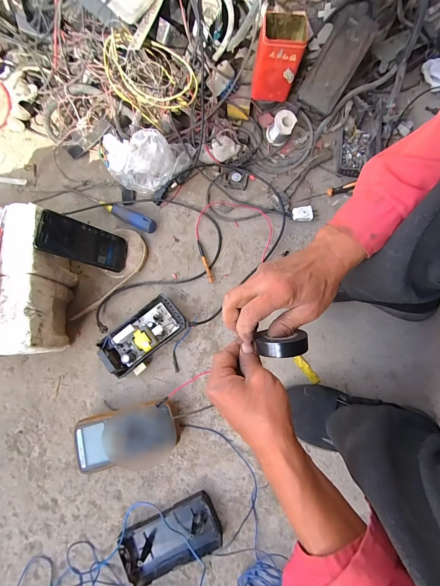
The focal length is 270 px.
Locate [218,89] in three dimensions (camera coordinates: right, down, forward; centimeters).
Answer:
(-0.3, -49.4, 66.5)

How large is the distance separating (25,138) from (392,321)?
37.08 inches

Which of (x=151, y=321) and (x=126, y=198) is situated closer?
(x=151, y=321)

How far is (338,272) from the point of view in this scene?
0.312 m

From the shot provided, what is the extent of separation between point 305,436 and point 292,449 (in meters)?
0.284

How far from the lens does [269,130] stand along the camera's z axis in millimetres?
674

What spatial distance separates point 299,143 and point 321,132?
0.056 meters

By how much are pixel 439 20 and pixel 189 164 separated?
715 millimetres

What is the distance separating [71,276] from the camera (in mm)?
567

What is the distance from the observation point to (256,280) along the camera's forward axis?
0.317 m

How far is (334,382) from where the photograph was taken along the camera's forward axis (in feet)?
1.787

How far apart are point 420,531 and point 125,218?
651mm

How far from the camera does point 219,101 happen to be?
652mm

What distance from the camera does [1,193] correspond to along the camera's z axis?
0.645 m

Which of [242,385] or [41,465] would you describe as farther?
[41,465]

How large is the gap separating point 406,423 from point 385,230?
0.893ft

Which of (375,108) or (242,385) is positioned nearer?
(242,385)

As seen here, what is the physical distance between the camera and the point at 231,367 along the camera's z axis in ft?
1.004

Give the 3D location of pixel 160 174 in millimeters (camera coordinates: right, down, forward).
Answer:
(-140, -276, 639)

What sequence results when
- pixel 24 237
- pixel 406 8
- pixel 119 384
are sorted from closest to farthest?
pixel 24 237
pixel 119 384
pixel 406 8

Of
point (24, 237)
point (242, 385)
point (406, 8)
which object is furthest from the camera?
point (406, 8)

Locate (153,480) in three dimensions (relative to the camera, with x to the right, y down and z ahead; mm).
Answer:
(-125, 353, 516)

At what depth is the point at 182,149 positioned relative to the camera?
64.1cm
